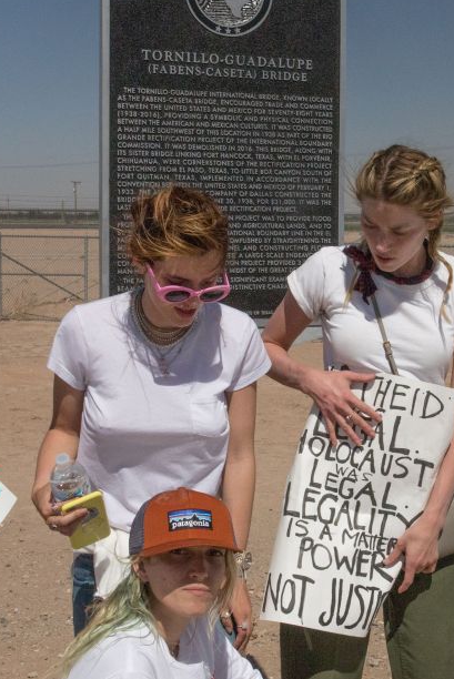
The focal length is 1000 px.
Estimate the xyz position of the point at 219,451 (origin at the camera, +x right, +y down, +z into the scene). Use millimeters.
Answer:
(-20, 287, 2578)

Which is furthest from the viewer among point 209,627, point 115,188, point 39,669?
point 115,188

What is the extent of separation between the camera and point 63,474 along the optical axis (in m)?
2.34

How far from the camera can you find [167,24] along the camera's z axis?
239 inches

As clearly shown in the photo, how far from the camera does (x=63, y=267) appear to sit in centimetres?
2888

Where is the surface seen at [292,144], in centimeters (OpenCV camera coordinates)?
(43, -127, 647)

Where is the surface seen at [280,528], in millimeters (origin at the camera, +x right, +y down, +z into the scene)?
(149, 529, 2800)

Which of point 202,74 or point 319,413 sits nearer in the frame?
point 319,413

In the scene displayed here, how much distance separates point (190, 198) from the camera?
2.43 meters

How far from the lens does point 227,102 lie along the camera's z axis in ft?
20.7

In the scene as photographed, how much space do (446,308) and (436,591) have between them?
0.78m

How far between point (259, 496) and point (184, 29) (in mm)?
3018

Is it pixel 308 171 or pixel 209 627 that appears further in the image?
pixel 308 171

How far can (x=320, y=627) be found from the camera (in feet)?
8.85

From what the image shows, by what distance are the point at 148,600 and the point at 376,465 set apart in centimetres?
78

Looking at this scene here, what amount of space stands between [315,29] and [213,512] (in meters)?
4.86

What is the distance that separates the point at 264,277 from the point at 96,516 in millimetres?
4355

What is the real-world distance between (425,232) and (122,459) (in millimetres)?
1001

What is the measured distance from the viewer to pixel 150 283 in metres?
2.47

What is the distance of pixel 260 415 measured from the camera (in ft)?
28.2

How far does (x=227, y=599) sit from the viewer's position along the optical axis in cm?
240

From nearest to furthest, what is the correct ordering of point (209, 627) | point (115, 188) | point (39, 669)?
point (209, 627)
point (39, 669)
point (115, 188)
